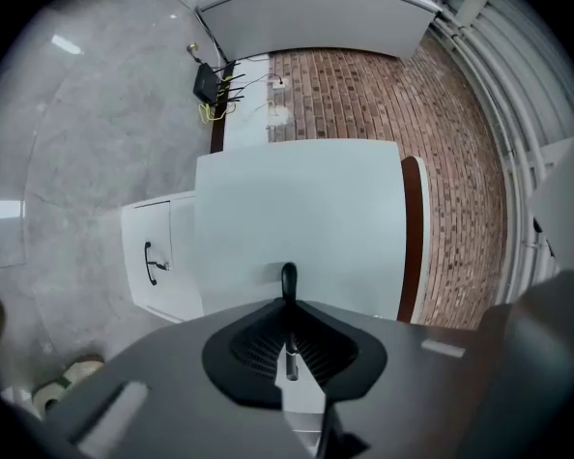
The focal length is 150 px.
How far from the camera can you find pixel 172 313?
0.292 metres

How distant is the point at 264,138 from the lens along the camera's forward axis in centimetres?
78.8

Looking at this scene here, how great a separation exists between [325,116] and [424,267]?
0.936m

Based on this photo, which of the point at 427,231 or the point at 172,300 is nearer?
the point at 427,231

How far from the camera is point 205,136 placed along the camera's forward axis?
0.729m

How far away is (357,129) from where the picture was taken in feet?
2.315

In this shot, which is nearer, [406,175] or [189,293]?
[406,175]

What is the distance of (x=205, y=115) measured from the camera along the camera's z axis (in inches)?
27.25

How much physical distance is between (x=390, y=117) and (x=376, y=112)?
0.101m

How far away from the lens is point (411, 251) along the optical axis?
163 mm

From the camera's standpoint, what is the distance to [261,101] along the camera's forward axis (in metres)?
0.777

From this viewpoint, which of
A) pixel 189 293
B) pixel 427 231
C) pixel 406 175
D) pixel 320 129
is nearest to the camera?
pixel 427 231

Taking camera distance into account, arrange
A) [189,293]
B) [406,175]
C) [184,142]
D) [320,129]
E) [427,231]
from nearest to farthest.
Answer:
[427,231]
[406,175]
[189,293]
[184,142]
[320,129]

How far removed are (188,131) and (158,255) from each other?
2.236ft

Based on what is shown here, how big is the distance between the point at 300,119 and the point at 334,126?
0.211 meters

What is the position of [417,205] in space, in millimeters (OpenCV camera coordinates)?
(173, -33, 152)

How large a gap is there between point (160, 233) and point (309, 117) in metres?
0.930

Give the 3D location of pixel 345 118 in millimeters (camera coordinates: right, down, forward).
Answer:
(345, -668, 712)

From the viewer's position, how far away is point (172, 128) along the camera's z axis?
1.615 feet

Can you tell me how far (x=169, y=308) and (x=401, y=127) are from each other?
138.4 cm

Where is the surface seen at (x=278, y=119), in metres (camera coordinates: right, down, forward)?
(-0.054, -0.678, 0.774)

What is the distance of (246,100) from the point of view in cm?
77.4
